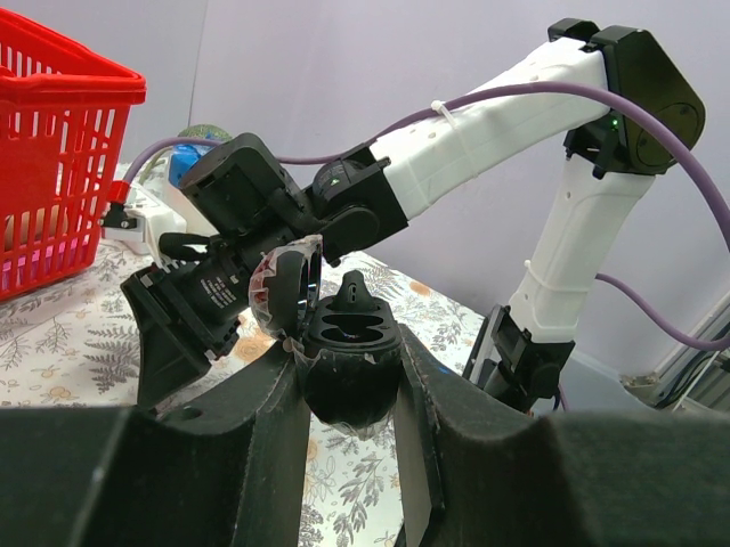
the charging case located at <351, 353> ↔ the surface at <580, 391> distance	28.2 in
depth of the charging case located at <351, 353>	3.9 in
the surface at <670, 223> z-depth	26.5 in
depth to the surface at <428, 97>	29.4 in
